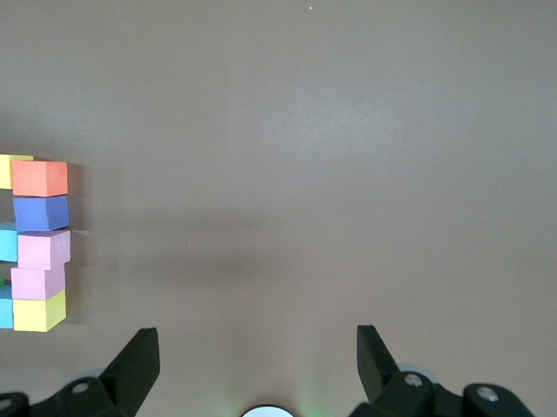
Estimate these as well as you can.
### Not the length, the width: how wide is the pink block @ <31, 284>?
5.6cm

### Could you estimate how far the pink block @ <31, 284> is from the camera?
61.3cm

